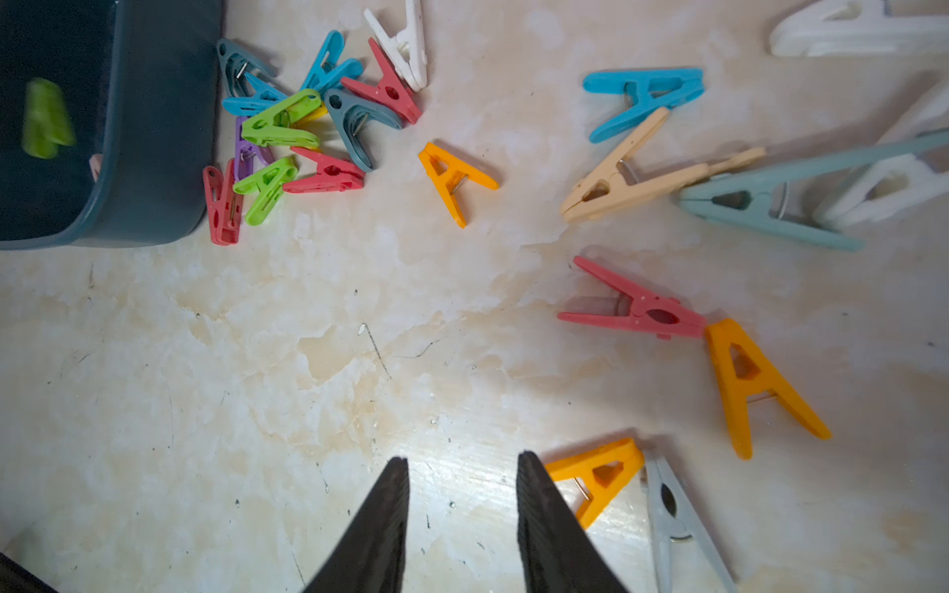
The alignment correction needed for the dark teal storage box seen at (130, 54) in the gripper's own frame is 19.8 cm to the left and 11.6 cm up.
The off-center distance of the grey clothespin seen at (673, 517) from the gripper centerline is 8.8 cm to the right.
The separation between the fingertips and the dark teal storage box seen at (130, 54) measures 28.3 cm.
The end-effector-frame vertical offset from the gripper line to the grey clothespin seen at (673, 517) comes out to 5.6 cm down.
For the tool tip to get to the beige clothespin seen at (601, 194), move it 6.4 cm to the right, 5.5 cm up and 10.1 cm forward.
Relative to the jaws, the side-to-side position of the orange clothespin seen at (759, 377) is 11.6 cm to the right.
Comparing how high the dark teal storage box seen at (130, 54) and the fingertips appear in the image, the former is higher.
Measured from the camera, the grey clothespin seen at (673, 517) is 14.1 cm away.
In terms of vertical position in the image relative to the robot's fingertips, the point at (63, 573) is further down.
